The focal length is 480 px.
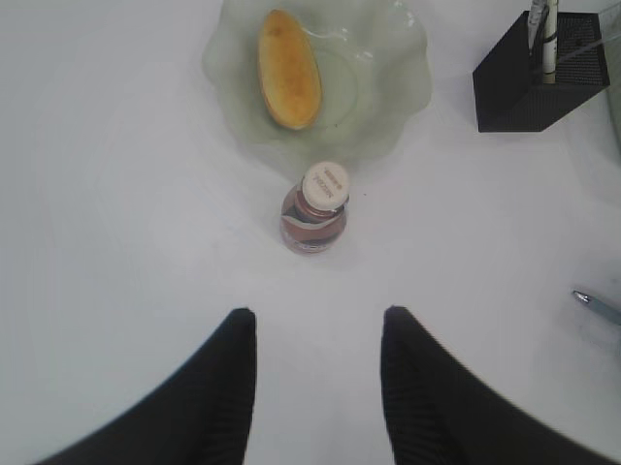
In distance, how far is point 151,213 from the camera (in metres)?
0.466

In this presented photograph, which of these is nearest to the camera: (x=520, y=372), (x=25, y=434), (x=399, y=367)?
(x=399, y=367)

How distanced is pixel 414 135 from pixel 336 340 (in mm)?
228

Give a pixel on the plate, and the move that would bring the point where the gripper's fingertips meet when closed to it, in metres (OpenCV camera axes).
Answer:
(393, 87), offset (0.082, -0.164, 0.369)

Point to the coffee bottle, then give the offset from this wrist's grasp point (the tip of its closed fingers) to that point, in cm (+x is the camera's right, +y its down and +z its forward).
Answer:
(315, 205), offset (0.1, -3.9, 20.1)

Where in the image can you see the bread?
(288, 68)

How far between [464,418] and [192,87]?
18.81 inches

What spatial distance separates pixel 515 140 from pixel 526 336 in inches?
8.05

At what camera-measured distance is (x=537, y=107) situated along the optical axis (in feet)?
1.496

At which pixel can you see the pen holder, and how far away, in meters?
(529,92), 0.428 meters

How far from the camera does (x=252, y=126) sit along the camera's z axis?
0.458m

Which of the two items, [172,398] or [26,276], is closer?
[172,398]

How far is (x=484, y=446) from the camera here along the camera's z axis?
6.5 cm

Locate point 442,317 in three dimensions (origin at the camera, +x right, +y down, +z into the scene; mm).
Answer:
(129, 99, 469)

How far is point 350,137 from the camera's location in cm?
49.2

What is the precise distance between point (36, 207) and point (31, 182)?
0.026m

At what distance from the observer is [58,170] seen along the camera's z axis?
1.534 ft

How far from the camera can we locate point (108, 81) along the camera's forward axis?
1.608 feet

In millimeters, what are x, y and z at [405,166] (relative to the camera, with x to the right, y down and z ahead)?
(98, -53, 499)

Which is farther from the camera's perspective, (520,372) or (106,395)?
(520,372)

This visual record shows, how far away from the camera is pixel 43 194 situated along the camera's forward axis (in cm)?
46.2
